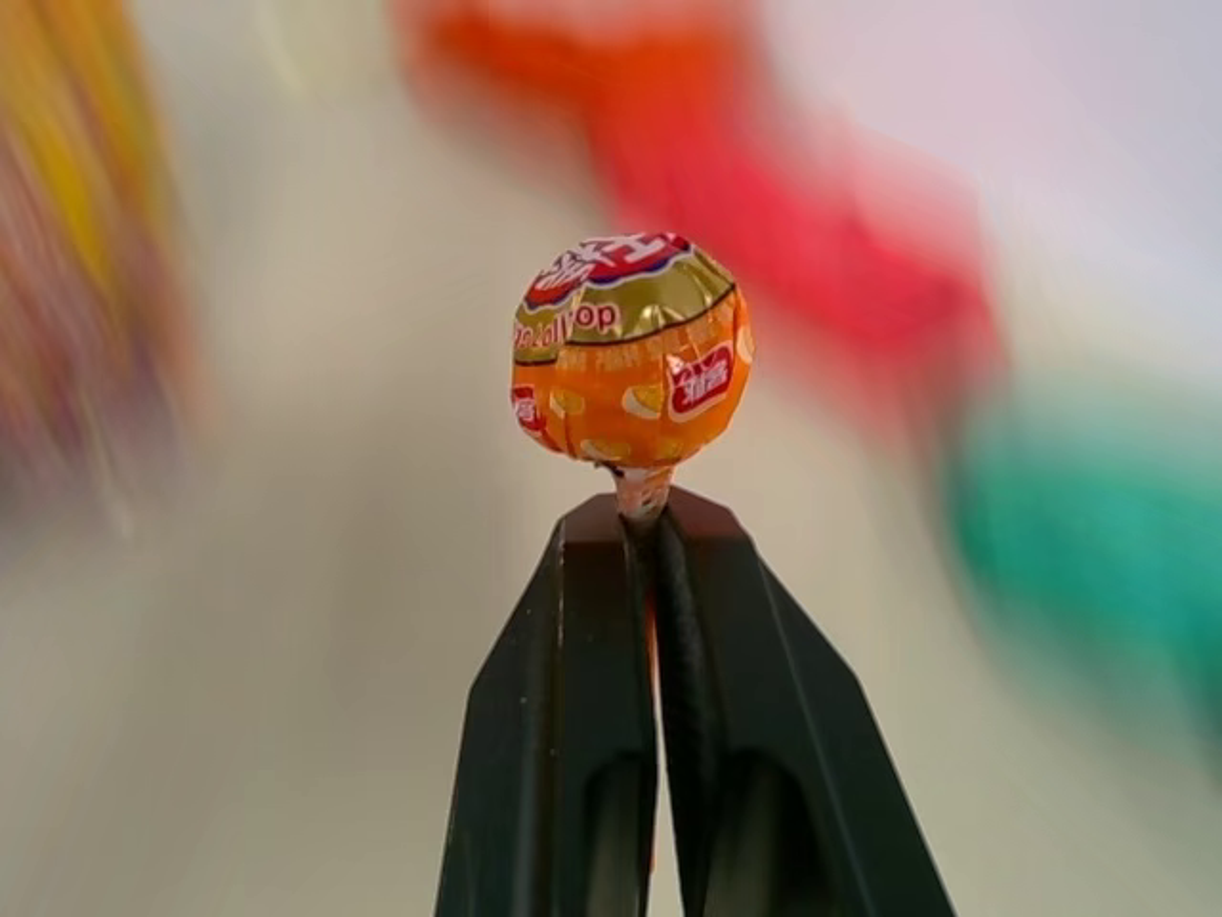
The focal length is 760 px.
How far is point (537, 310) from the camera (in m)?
0.087
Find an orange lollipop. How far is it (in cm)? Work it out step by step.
Location: (631, 348)
Edge pixels: (594, 465), (667, 234)
Apparent size = sqrt((667 - 594)^2 + (465 - 234)^2) = 242 px
Physical size: about 2.8 cm
Depth = focal length * physical size / apparent size = 760 * 2.8 / 242 = 8.8 cm
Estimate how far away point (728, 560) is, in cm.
7.7
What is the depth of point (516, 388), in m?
0.088
